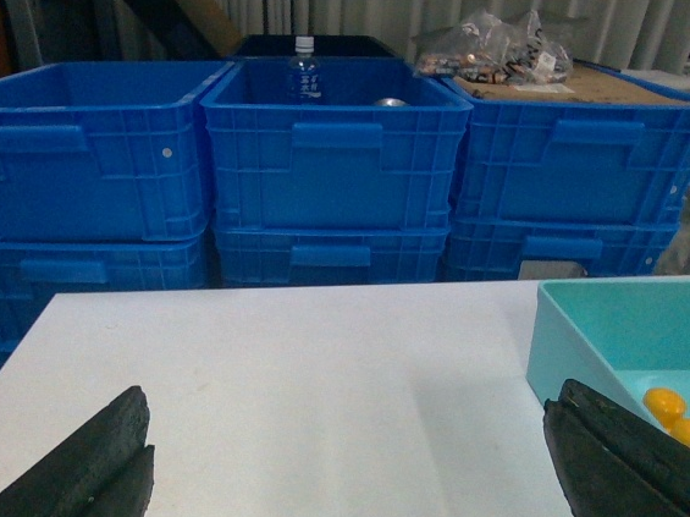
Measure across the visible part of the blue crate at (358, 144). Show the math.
Physical size ≈ 29.0 cm
Edges: (213, 144), (457, 144)
Size in pixels = 457 − 213 = 244 px
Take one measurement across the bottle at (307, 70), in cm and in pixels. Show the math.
Physical size ≈ 5.3 cm
Edges: (288, 70), (319, 70)
Size in pixels = 319 − 288 = 31 px
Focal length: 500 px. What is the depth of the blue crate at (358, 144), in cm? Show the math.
Distance from the camera = focal length × physical size ÷ size in pixels = 500 × 29.0 ÷ 244 = 59.4 cm
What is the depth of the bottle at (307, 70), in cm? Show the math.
Distance from the camera = focal length × physical size ÷ size in pixels = 500 × 5.3 ÷ 31 = 85.5 cm
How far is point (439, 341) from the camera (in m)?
0.53
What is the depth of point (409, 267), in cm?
67.2
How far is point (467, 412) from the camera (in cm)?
43.5
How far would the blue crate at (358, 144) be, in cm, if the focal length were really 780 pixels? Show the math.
Distance from the camera = focal length × physical size ÷ size in pixels = 780 × 29.0 ÷ 244 = 92.7 cm
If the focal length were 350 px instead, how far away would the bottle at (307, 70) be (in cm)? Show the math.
Distance from the camera = focal length × physical size ÷ size in pixels = 350 × 5.3 ÷ 31 = 59.8 cm
